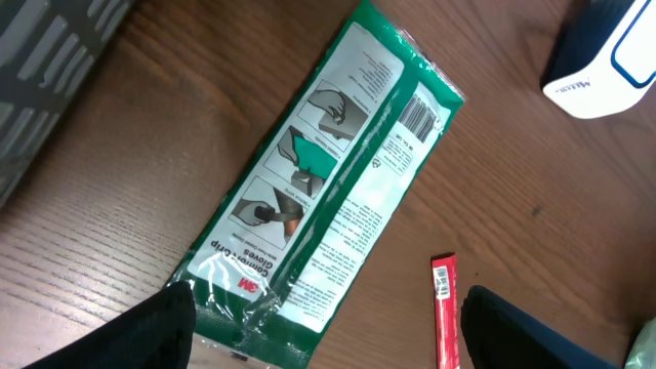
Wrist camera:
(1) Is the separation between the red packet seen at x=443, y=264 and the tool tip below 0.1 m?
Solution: nope
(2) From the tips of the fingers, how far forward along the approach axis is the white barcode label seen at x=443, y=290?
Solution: approx. 0.190 m
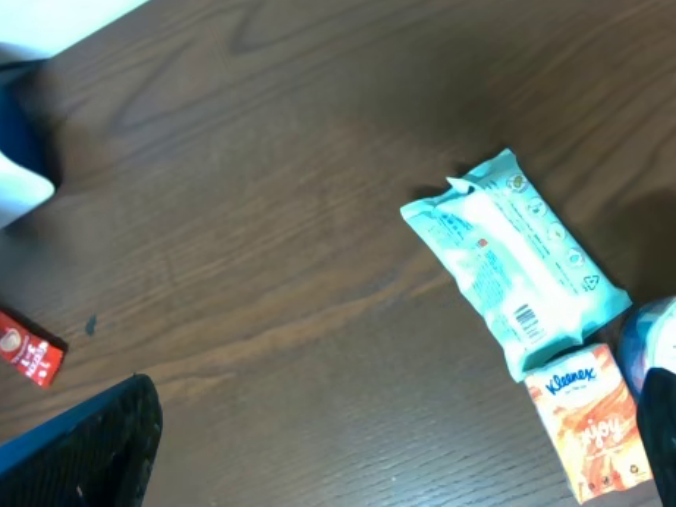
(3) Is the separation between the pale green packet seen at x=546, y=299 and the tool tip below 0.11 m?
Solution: nope
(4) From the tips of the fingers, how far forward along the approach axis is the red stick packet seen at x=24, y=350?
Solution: approx. 0.248 m
